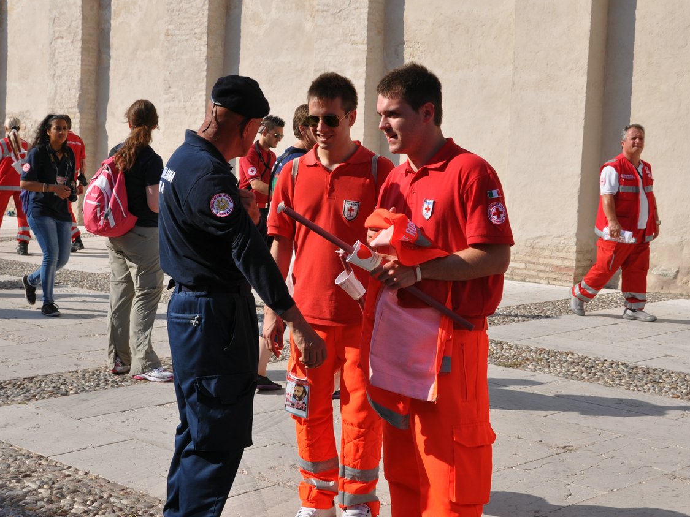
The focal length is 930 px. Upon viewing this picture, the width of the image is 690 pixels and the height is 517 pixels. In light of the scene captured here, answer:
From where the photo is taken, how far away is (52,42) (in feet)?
58.7

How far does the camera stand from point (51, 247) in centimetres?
833

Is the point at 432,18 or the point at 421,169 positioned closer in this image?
the point at 421,169

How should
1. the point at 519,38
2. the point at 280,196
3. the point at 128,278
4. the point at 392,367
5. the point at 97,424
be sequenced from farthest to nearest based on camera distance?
the point at 519,38, the point at 128,278, the point at 97,424, the point at 280,196, the point at 392,367

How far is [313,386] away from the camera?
3924 millimetres

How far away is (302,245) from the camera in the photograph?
419cm

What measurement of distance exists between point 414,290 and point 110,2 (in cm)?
1591

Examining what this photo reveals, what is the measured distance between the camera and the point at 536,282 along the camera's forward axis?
12079 millimetres

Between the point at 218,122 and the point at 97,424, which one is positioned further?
the point at 97,424

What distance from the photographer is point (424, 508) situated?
3.10m

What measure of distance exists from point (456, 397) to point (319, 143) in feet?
4.97

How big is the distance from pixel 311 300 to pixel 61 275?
8048 mm

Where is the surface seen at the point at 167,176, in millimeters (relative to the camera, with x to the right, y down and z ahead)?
(-657, -305, 3400)

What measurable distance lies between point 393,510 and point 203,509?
671 millimetres

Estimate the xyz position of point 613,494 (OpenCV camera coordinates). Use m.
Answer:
(1.27, 1.12, 4.49)

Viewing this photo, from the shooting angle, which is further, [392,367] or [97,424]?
[97,424]

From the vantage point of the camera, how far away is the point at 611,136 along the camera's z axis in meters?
11.7

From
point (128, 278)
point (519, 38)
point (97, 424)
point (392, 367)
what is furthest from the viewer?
point (519, 38)

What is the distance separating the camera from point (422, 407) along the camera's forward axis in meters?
3.13

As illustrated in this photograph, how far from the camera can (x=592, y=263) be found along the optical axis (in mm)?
12005

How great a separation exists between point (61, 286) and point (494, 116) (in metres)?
6.02

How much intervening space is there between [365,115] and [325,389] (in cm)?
1001

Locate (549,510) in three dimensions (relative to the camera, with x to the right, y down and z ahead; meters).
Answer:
(0.92, 1.14, 4.24)
